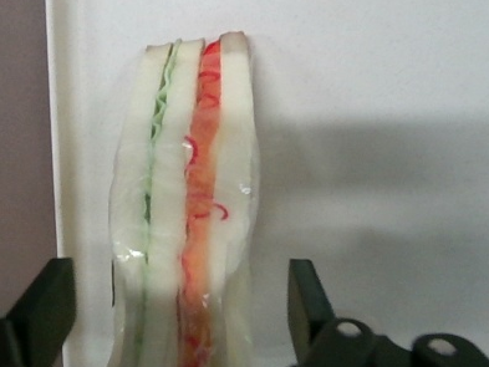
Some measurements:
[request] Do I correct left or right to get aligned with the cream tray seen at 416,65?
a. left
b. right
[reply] b
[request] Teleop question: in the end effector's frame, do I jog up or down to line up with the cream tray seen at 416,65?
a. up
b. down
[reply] a
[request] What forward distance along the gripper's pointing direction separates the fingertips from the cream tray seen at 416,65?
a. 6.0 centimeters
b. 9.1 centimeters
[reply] a
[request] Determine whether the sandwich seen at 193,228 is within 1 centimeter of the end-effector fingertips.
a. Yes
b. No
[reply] b
